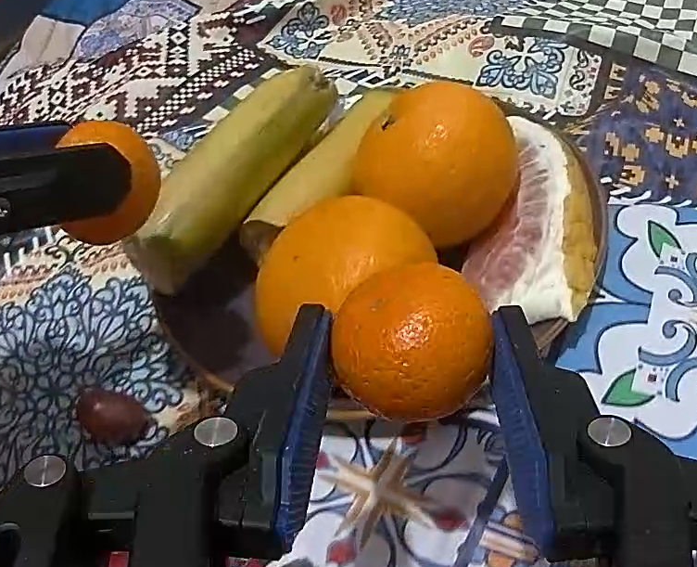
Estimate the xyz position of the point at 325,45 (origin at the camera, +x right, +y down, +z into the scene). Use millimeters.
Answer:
(-19, -172, 393)

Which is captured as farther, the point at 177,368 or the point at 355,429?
the point at 177,368

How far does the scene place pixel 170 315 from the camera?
0.219 metres

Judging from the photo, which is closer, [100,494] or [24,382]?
[100,494]

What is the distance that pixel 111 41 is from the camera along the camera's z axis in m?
0.817

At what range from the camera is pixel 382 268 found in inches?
6.61

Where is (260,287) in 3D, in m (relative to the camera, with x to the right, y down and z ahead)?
(-0.028, 0.002, 0.186)

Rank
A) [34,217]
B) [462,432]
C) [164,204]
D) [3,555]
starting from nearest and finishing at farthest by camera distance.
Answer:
[3,555] → [34,217] → [462,432] → [164,204]

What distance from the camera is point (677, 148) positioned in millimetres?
237

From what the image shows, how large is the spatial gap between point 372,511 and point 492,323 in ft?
0.285

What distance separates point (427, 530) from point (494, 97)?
0.817ft

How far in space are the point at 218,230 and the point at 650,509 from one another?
184 mm

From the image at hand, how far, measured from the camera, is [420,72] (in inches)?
13.57

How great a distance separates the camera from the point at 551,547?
0.228 ft

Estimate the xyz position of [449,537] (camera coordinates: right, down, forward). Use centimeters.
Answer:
(2.8, 7.7, 15.8)

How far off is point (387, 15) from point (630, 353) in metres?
0.318

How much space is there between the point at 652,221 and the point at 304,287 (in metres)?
0.148

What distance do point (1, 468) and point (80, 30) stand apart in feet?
2.841

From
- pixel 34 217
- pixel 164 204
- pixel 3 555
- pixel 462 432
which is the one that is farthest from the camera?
pixel 164 204

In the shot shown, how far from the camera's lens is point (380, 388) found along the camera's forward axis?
107 mm

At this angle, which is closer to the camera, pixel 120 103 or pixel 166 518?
pixel 166 518

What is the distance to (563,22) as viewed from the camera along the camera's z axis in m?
0.309

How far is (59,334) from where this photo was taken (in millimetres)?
239
